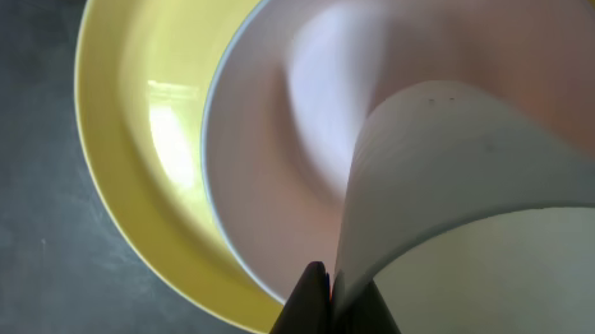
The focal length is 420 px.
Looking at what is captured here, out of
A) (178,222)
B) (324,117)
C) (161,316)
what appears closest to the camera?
(324,117)

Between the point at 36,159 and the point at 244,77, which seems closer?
the point at 244,77

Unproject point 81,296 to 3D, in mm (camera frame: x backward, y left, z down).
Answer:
(-190, 93, 56)

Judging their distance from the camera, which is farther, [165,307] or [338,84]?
[165,307]

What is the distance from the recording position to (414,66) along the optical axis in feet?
0.461

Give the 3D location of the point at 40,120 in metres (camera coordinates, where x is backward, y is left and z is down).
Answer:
(-0.163, 0.096, -0.018)

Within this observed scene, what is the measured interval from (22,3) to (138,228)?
0.293 feet

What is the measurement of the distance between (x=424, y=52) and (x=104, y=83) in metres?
0.110

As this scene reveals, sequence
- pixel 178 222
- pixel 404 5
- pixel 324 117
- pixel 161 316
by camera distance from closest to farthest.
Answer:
1. pixel 404 5
2. pixel 324 117
3. pixel 178 222
4. pixel 161 316

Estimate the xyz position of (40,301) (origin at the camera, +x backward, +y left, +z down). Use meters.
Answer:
(-0.192, 0.111, 0.058)

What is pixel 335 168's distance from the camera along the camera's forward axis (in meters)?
0.156

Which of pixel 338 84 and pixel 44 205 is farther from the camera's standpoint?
pixel 44 205

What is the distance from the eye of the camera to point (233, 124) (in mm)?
140

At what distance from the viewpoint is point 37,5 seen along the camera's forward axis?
0.148 meters

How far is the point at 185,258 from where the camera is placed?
173 millimetres

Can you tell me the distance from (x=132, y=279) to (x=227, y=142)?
0.289 feet

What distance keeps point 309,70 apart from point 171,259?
9.2 cm

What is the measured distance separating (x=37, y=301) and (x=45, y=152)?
0.070 m

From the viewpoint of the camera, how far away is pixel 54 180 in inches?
6.74

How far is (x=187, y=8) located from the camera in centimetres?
14.1

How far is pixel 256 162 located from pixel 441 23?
0.257 feet

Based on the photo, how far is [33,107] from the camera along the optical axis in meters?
0.161

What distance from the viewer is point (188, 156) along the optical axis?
0.535 ft
